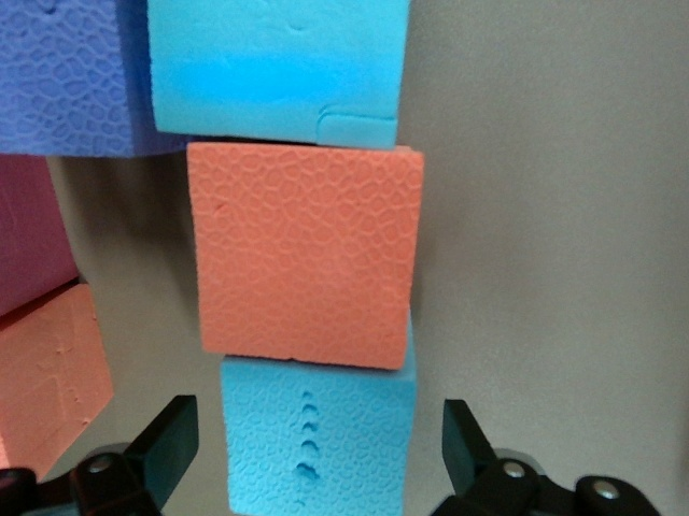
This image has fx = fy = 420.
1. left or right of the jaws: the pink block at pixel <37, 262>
left
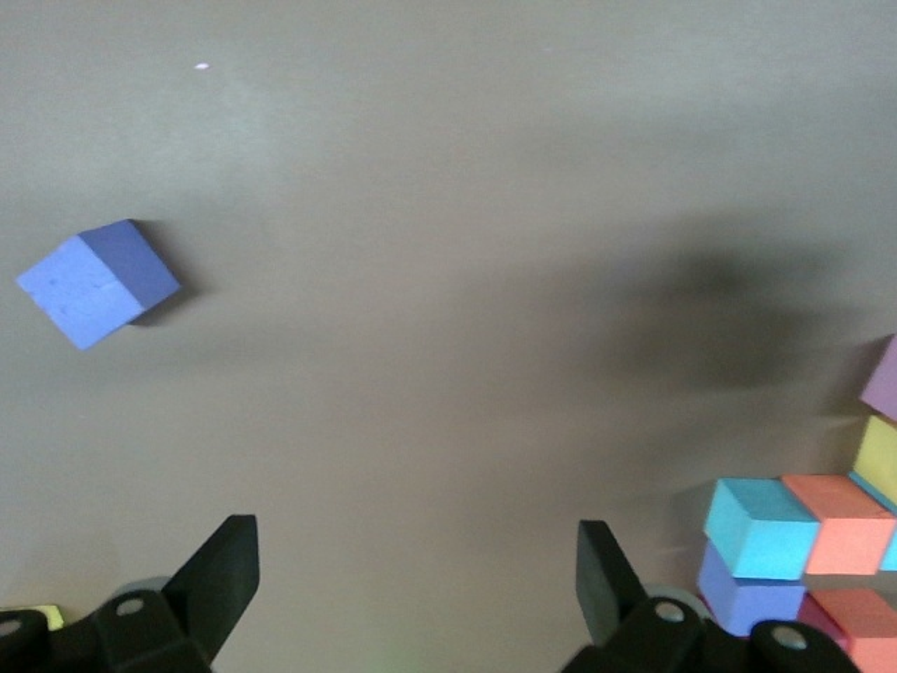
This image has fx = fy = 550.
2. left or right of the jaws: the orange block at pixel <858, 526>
right
